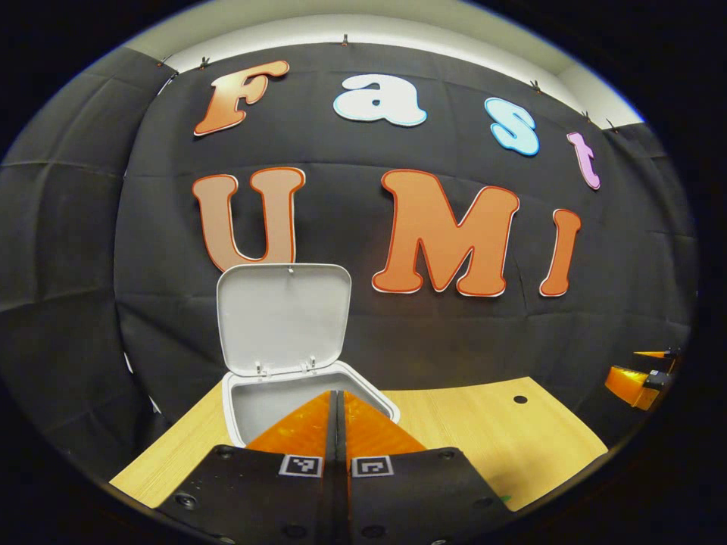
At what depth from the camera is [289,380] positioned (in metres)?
0.373

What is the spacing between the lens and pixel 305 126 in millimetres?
495

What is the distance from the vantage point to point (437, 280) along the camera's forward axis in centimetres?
57.9

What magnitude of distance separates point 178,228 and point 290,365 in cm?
53.4

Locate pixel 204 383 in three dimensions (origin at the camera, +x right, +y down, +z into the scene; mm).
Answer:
(-574, 467, 660)

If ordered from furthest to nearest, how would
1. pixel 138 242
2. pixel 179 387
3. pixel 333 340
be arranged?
pixel 179 387 → pixel 138 242 → pixel 333 340

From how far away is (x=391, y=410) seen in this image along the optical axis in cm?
28.5

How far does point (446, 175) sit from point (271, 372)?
60.7 centimetres

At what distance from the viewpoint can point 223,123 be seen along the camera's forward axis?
47.6 cm

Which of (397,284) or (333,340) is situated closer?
(333,340)

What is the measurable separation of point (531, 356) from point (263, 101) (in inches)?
50.34

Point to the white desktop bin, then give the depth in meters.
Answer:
(253, 398), 0.346 meters

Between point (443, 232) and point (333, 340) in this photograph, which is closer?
point (333, 340)

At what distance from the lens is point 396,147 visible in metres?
0.511

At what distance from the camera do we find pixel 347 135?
50.3 cm

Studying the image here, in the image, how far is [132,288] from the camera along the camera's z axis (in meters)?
0.480

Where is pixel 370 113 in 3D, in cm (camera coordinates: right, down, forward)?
(3.3, -46.1, 49.3)

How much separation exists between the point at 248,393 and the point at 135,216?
0.637 m
